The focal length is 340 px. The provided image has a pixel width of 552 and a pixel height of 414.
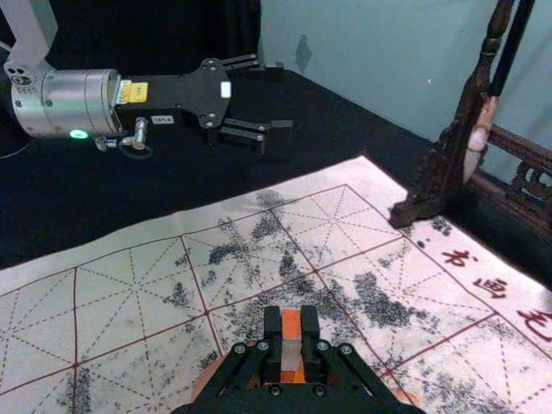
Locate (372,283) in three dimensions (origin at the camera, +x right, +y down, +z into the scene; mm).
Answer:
(82, 64, 283)

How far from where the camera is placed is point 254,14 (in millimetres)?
797

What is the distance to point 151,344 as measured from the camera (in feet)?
0.825

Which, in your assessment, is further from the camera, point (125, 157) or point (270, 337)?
point (125, 157)

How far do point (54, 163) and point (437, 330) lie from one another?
506 mm

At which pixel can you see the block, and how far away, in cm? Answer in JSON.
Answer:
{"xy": [291, 351], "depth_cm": 15.5}

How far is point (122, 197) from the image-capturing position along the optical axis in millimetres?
401

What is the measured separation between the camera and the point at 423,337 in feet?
0.791

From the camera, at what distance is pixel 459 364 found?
0.224 meters

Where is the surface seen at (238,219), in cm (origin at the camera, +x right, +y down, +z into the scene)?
(-3.7, 1.3, 35.9)

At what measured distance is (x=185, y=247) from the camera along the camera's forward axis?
0.331 meters

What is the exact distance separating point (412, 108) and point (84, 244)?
44.4 centimetres

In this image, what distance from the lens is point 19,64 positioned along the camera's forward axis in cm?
24.3

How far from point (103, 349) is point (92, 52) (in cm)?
73.4

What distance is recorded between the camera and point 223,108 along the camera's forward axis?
0.921ft

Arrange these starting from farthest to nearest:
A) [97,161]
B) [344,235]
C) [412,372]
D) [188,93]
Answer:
1. [97,161]
2. [344,235]
3. [188,93]
4. [412,372]

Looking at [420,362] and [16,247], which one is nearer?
[420,362]

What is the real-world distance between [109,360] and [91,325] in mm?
38
